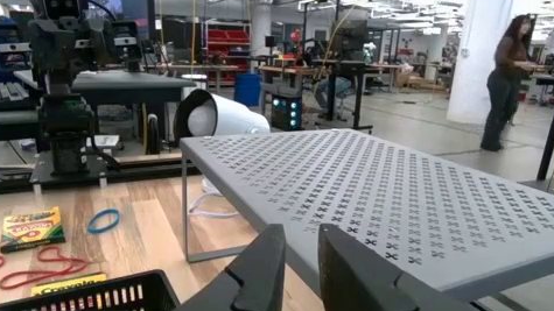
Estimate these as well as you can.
**How far away from the viewer does pixel (97,47) sit, in m? Return JSON.**
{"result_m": 0.49}

**Pixel (478,122) is how far from pixel (97,47), in m? Return JSON.**
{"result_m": 4.41}

**Which has the lower depth value, pixel (422,185) or pixel (106,202)? Return JSON.**
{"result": "pixel (422,185)"}

**Can you tell if pixel (355,37) is more than 8.8 m away from the camera? Return JSON.**
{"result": false}

**Which lies at a shorter distance from the camera: pixel (207,211) or pixel (478,122)? Return JSON.**
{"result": "pixel (207,211)"}

**What's the distance from my viewpoint to pixel (399,154), in m? Return JSON.**
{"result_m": 0.41}

**How far off is pixel (207,211) from pixel (106,202), in m? Return JSON.**
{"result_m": 0.17}

